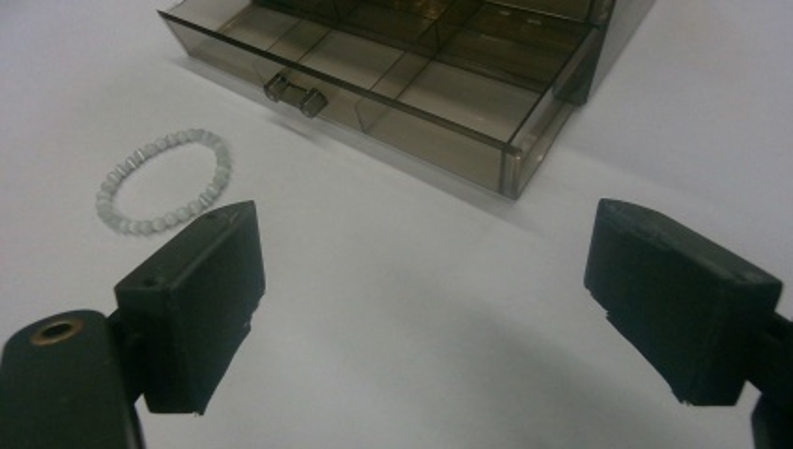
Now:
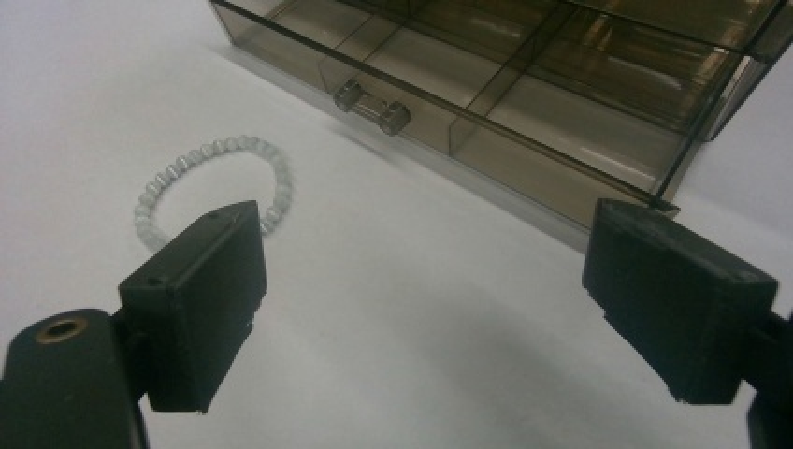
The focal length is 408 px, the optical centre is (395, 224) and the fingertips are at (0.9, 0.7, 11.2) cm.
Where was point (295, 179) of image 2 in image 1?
[234, 162]
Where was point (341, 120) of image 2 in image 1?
[274, 110]
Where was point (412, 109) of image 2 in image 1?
[327, 94]
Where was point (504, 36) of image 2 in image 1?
[417, 30]
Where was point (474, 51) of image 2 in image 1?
[392, 45]
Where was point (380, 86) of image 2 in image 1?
[303, 79]
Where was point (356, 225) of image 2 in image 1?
[281, 194]
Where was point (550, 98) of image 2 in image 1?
[454, 79]
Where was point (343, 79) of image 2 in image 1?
[272, 75]
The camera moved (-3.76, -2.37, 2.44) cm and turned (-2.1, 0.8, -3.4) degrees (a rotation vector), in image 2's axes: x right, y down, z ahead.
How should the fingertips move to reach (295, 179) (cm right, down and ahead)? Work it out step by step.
Same point in image 1: (234, 162)
Lens distortion: small
With the camera's turn undone = (234, 162) rotated by (2.1, -0.8, 3.4) degrees = (231, 136)
Shift in x = 231 − 295 = -64 px
Pixels from centre = 231 − 395 = -164 px
Depth = (focal length × move right − pixels from centre × move ahead) ÷ shift = (408 × (-3.76) − (-164) × 2.44) ÷ (-64) = (-1534.08 − (-400.16)) ÷ (-64) = -1133.92 ÷ (-64) = 17.7 cm
Right of the camera = (x − centre x) × depth ÷ focal length = (295 − 395) × 17.7 ÷ 408 = -4.3 cm
Down from the camera = (y − centre y) × depth ÷ focal length = (179 − 224) × 17.7 ÷ 408 = -2.0 cm
Offset = (right, down, depth) − fingertips = (-4.3, -2.0, 17.7) − (0.9, 0.7, 11.2) = (-5.2, -2.7, 6.5) cm
Between the fingers? no
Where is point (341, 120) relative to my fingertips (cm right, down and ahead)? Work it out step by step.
Same point in image 1: (274, 110)
Lens distortion: small
With the camera's turn undone = (274, 110) rotated by (2.1, -0.8, 3.4) degrees = (274, 86)
Shift in x = 274 − 341 = -67 px
Pixels from centre = 274 − 395 = -121 px
Depth = (focal length × move right − pixels from centre × move ahead) ÷ shift = (408 × (-3.76) − (-121) × 2.44) ÷ (-67) = (-1534.08 − (-295.24)) ÷ (-67) = -1238.84 ÷ (-67) = 18.5 cm
Right of the camera = (x − centre x) × depth ÷ focal length = (341 − 395) × 18.5 ÷ 408 = -2.4 cm
Down from the camera = (y − centre y) × depth ÷ focal length = (120 − 224) × 18.5 ÷ 408 = -4.7 cm
Offset = (right, down, depth) − fingertips = (-2.4, -4.7, 18.5) − (0.9, 0.7, 11.2) = (-3.3, -5.4, 7.3) cm
Between the fingers? no
